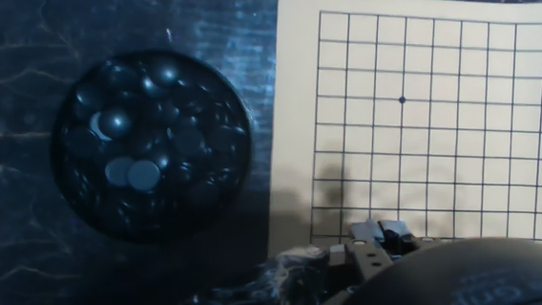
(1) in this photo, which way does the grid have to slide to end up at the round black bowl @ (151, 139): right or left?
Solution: Left.
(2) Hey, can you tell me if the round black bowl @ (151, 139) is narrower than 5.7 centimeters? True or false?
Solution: False.
